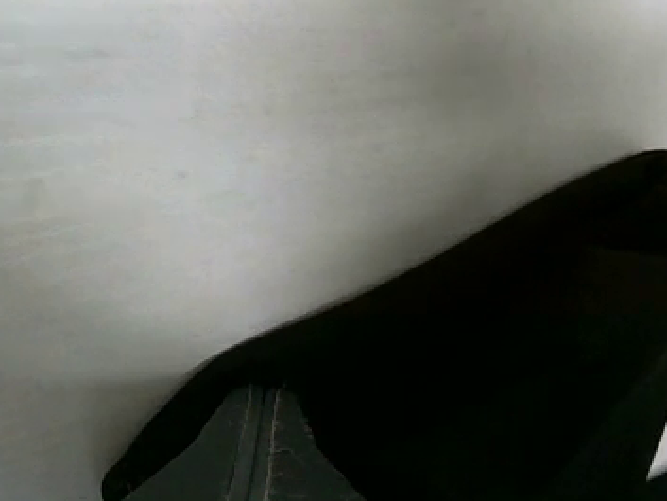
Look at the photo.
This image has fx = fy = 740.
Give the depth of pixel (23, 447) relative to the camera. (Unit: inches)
4.7 inches

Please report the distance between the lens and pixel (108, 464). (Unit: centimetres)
13.5 centimetres

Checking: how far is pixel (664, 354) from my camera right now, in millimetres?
224 millimetres

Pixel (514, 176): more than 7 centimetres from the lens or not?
yes

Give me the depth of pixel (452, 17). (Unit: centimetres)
14.4 centimetres

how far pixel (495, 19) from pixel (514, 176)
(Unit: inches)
1.6 inches

